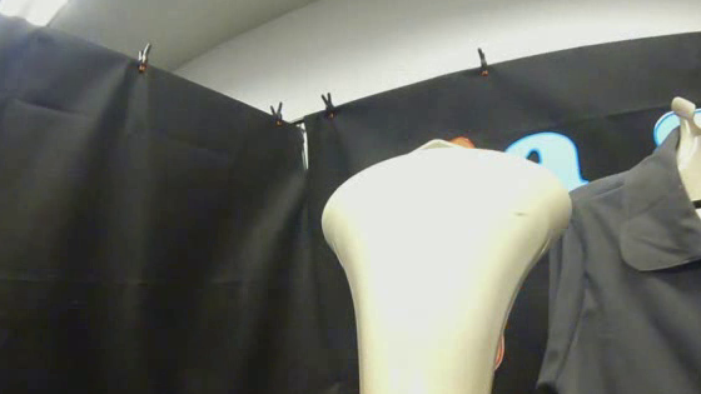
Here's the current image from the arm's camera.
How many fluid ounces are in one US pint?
There are 16 US fluid ounces in one US pint.

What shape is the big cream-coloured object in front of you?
It is wide and rounded at the top and narrows toward the bottom.

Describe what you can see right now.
A large cream-coloured object stands in front of black curtains held up with clips, with a dark collared garment on a pale hanger to the right.

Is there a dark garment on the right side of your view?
Yes, there is.

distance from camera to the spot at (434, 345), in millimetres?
approximately 103 mm

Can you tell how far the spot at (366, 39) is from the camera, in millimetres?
approximately 1881 mm

